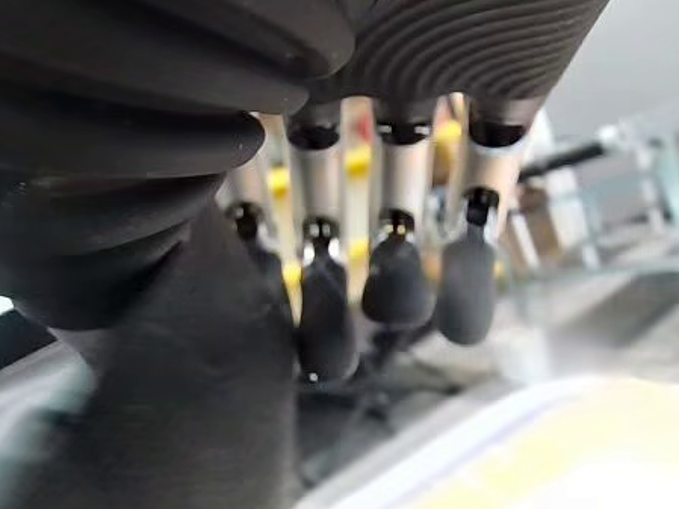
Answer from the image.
**Question:** The spot at pixel <37, 314> vs the spot at pixel <303, 343>, which is nearer the lens?
**Answer:** The spot at pixel <37, 314>.

**Question:** Estimate, in the real 3D scene, the distance from the spot at pixel <461, 260> to the spot at pixel <483, 62>.
**Answer:** 5.2cm.

**Question:** Quick one: the spot at pixel <483, 62> nearer the lens than the spot at pixel <144, 156>? Reply YES or NO.
**Answer:** NO.

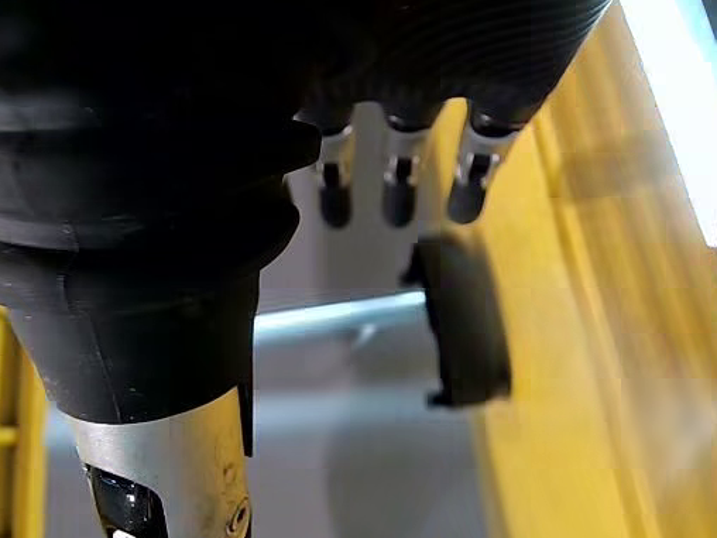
**Question:** The spot at pixel <122, 472> vs the spot at pixel <408, 199>, which is nearer the lens?
**Answer:** The spot at pixel <122, 472>.

**Question:** Estimate, in the real 3D scene, the distance from the spot at pixel <349, 27> to the spot at pixel <225, 348>.
**Answer:** 5.8cm.

